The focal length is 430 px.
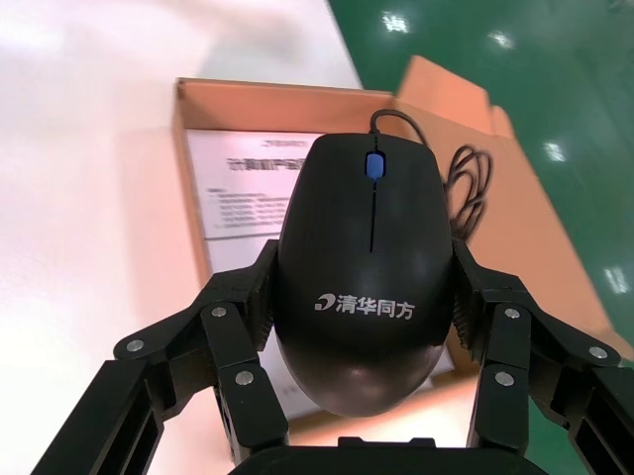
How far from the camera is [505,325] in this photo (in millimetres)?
105

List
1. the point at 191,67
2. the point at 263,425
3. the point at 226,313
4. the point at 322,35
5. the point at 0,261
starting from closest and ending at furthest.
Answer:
the point at 263,425 → the point at 226,313 → the point at 0,261 → the point at 191,67 → the point at 322,35

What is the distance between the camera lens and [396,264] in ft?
0.41

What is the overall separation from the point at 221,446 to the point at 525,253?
27.1 centimetres

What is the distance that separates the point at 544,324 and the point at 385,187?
2.36 inches

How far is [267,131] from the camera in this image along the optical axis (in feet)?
1.08

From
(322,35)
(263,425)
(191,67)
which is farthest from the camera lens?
(322,35)

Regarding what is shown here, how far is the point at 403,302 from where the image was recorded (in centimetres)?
12.2

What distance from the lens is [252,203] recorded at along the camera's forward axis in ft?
1.00

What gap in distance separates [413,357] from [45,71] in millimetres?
329

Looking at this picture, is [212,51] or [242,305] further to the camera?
[212,51]

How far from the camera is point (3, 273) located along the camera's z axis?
0.831ft

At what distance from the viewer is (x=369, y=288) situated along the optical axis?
0.12 meters

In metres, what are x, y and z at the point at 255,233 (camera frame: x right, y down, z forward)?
(-0.042, -0.003, 0.296)

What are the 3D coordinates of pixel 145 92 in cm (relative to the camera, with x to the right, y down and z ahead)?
(-13.3, -11.3, 34.3)

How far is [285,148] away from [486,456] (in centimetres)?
28.8

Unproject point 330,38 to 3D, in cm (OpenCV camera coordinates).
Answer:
(1.5, -21.3, 46.1)

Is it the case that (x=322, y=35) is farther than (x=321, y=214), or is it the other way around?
(x=322, y=35)

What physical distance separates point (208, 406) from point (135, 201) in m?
0.14

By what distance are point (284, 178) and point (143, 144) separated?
0.11m

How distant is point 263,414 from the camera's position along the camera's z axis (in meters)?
0.08

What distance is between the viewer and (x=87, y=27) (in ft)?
1.14

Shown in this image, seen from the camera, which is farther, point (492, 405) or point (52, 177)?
point (52, 177)
